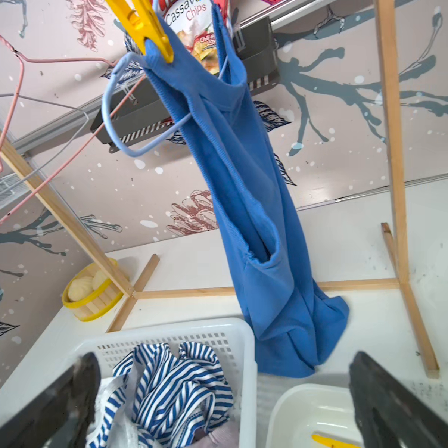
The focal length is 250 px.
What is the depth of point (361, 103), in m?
0.579
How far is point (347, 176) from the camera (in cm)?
67.0
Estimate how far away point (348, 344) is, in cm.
38.4
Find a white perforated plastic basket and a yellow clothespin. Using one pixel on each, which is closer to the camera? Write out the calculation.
White perforated plastic basket: at (227, 335), depth ≈ 37.0 cm
Yellow clothespin: at (138, 19), depth ≈ 16.1 cm
Comparison: 16.1 < 37.0
Closer to the camera: yellow clothespin
